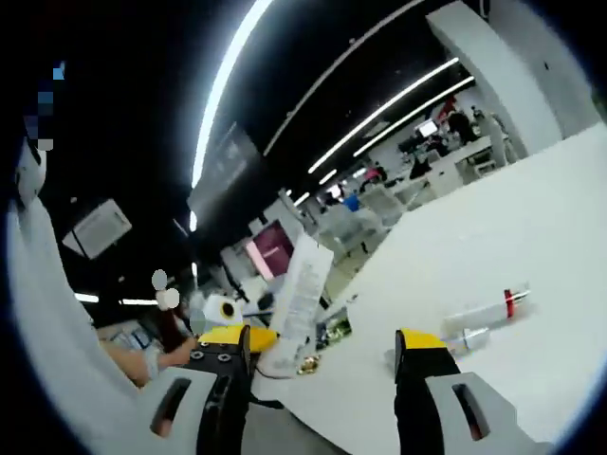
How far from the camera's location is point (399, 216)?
1942mm

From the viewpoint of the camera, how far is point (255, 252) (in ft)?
3.16

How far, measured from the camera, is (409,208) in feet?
6.09

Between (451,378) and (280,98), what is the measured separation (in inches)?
124.87

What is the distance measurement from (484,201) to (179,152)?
299.2 cm

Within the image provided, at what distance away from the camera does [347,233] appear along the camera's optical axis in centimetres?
291.1

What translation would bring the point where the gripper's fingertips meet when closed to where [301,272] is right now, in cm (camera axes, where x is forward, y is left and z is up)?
(8.0, 2.7, 1.9)

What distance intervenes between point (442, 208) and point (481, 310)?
0.75 meters

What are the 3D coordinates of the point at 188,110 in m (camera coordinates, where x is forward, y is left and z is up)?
(1.548, 1.414, 1.411)

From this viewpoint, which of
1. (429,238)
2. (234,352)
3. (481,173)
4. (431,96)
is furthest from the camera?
(431,96)

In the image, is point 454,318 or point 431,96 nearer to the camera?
point 454,318

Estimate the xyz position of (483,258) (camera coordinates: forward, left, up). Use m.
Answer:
(0.348, -0.393, -0.049)

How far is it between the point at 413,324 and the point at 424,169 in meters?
2.44

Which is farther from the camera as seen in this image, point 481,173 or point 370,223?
point 370,223

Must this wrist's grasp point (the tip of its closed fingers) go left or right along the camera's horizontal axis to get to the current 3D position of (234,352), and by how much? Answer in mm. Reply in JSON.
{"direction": "left", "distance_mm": 48}

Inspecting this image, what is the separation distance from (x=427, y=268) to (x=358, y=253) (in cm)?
261.0

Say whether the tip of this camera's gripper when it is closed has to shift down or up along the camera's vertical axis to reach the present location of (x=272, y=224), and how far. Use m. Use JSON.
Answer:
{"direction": "up", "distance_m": 0.111}

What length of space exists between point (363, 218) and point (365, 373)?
2.58 metres

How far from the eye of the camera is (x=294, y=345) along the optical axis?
190 millimetres

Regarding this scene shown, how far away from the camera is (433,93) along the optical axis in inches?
134.86

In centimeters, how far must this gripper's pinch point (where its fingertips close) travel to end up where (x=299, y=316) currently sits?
7.9

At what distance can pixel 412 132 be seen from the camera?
4.31 meters

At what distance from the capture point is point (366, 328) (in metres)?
0.44

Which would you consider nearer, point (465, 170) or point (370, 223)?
point (465, 170)

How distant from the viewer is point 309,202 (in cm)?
509.4

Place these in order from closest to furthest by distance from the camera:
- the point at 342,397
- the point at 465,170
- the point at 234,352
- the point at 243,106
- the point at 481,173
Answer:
the point at 234,352 → the point at 342,397 → the point at 481,173 → the point at 465,170 → the point at 243,106

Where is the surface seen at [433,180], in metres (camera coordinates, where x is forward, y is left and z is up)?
(1.970, -1.365, 0.661)
